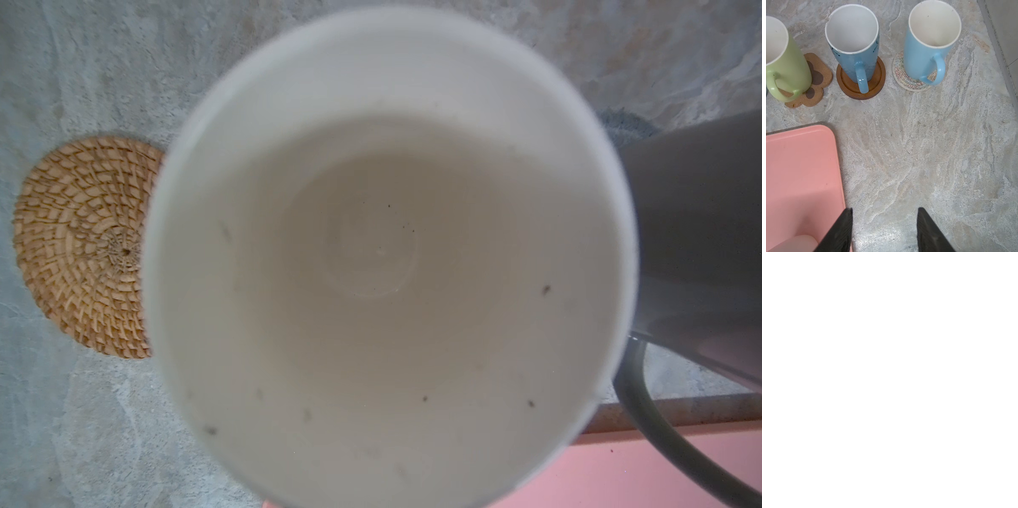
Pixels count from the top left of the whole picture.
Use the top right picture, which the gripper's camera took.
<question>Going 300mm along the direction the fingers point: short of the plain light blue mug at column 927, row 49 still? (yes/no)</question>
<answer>No.</answer>
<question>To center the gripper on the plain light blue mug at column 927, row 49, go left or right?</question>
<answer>right</answer>
